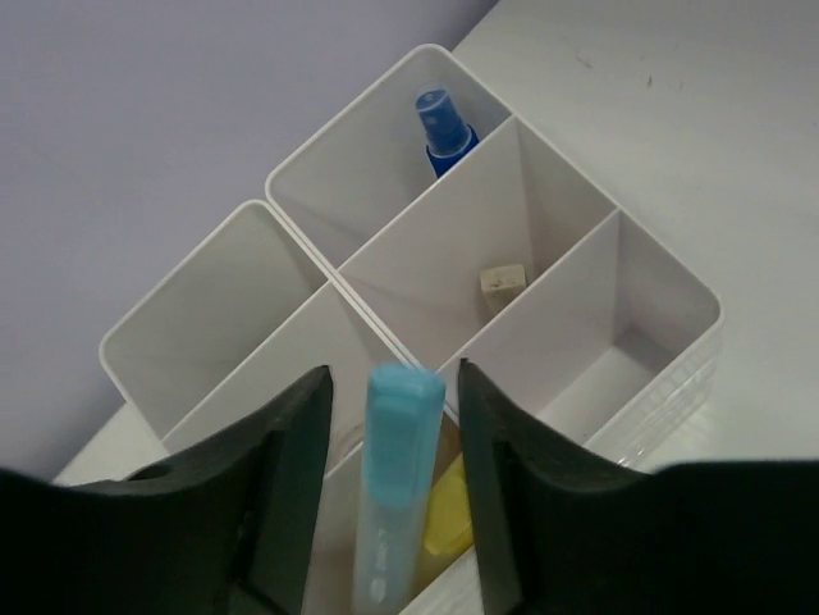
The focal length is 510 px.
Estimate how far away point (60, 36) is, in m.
0.297
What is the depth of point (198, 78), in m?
0.351
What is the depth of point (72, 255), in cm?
35.6
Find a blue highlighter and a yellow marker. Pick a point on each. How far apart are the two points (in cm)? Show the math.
Blue highlighter: pixel (405, 396), depth ≈ 14.1 cm
Yellow marker: pixel (448, 531), depth ≈ 16.7 cm
Gap in the image plane ≈ 5.1 cm
Depth gap = 16.7 − 14.1 = 2.6 cm
Straight-line distance = √(gap in the image plane² + depth gap²) = √(5.1² + 2.6²) = 5.7 cm
